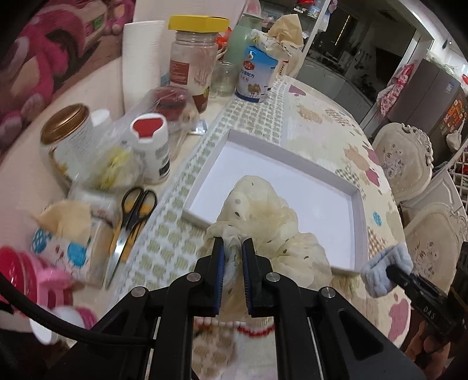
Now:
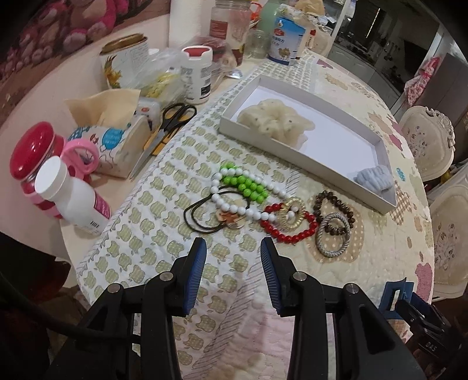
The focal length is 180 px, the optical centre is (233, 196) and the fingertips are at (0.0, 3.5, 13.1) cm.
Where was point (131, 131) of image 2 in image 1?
[93, 246]
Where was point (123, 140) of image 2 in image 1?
[88, 259]
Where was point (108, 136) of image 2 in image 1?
[72, 250]
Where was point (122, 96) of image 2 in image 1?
[73, 209]
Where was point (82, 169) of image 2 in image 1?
[59, 287]
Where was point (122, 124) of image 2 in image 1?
[82, 240]
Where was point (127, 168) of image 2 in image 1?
[99, 280]
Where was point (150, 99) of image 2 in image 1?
[105, 195]
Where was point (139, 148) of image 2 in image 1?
[105, 253]
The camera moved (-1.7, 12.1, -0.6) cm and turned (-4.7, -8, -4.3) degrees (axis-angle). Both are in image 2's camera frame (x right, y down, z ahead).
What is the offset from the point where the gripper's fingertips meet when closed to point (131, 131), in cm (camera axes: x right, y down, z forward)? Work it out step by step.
Same point in image 1: (93, 246)
Lens distortion: too large to triangulate
Estimated depth ≈ 19.9 cm
Right of the camera ≈ -13.6 cm
Down from the camera ≈ -8.5 cm
From the fingertips = (right, down, depth) − fingertips = (-13.6, -8.5, 19.9) − (0.0, 3.5, 13.1) = (-13.6, -12.0, 6.8) cm
Between the fingers? no
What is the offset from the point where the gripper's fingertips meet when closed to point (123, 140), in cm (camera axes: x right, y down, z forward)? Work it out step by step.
Same point in image 1: (88, 259)
Lens distortion: too large to triangulate
Estimated depth ≈ 18.9 cm
Right of the camera ≈ -14.0 cm
Down from the camera ≈ -7.1 cm
From the fingertips = (right, down, depth) − fingertips = (-14.0, -7.1, 18.9) − (0.0, 3.5, 13.1) = (-14.0, -10.6, 5.8) cm
Between the fingers? no
